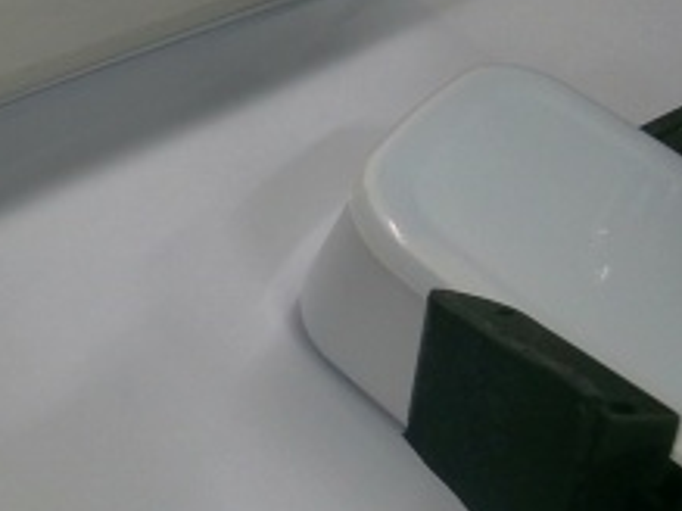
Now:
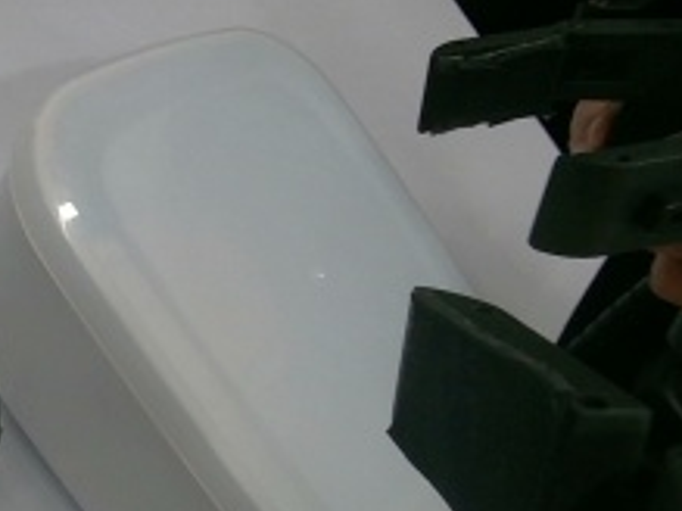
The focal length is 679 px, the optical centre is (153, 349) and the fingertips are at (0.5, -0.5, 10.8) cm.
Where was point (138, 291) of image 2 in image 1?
[461, 271]
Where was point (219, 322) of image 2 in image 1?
[529, 288]
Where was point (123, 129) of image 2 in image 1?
[420, 159]
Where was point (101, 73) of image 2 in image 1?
[396, 125]
